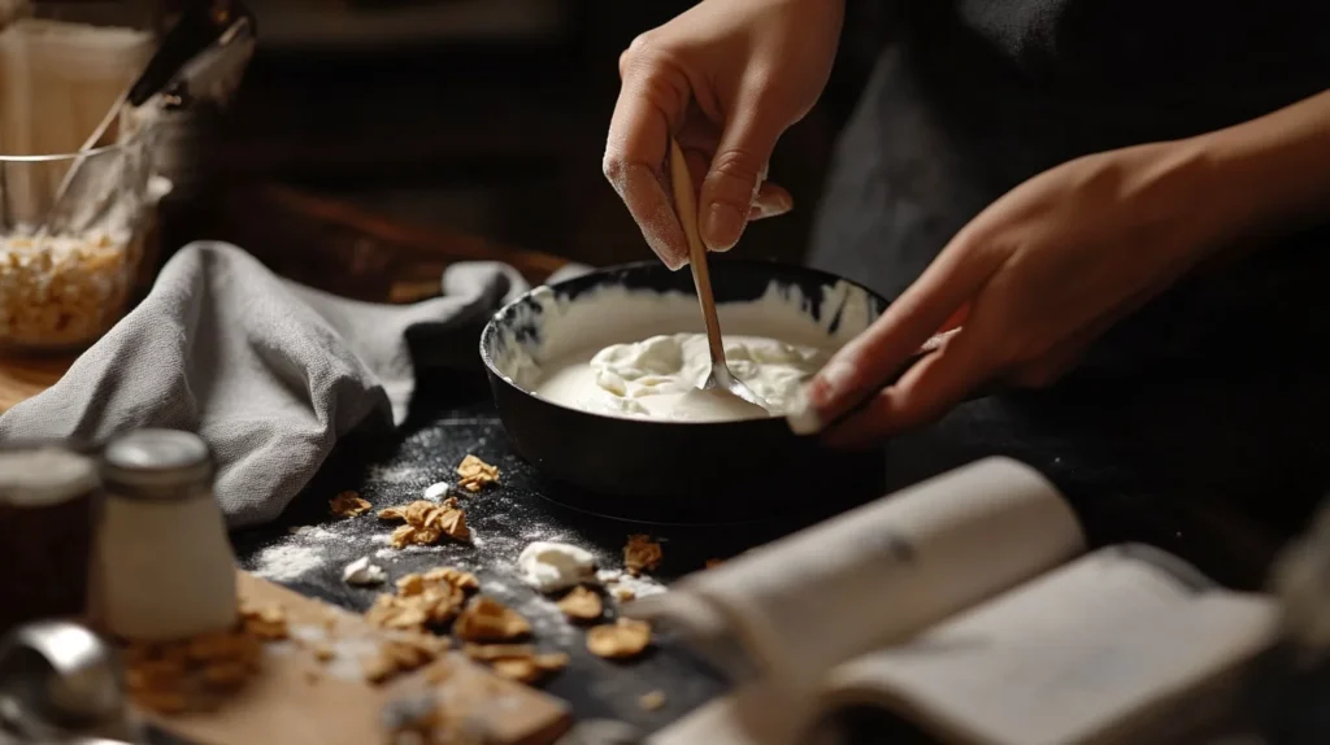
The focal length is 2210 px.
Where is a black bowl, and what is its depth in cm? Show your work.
Position in the image: (668, 447)
Endpoints: (496, 399), (879, 451)
Size in the image = √((879 − 496)² + (451 − 399)²) = 387 px
Actual size ≈ 17.8 cm
Distance from the camera = focal length × actual size ÷ size in the image = 2210 × 17.8 ÷ 387 = 101.6 cm
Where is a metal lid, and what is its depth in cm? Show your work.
Position in the image: (157, 461)
Endpoints: (104, 461), (212, 461)
Size in the image = 212 − 104 = 108 px
Actual size ≈ 4.3 cm
Distance from the camera = focal length × actual size ÷ size in the image = 2210 × 4.3 ÷ 108 = 88.0 cm
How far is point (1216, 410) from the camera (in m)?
1.12
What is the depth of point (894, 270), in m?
1.32
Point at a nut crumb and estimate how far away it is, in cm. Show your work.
Position in the image: (517, 661)
Endpoints: (465, 652), (564, 667)
Size in the image = √((564 − 465)² + (667 − 652)²) = 100 px
Actual size ≈ 4.1 cm
Distance from the camera = focal length × actual size ÷ size in the image = 2210 × 4.1 ÷ 100 = 90.6 cm
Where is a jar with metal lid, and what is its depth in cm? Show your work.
Position in the image: (163, 540)
Endpoints: (152, 428), (168, 639)
Size in the image = √((168 − 152)² + (639 − 428)²) = 212 px
Actual size ≈ 8.5 cm
Distance from the camera = focal length × actual size ÷ size in the image = 2210 × 8.5 ÷ 212 = 88.6 cm
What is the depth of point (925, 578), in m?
0.86
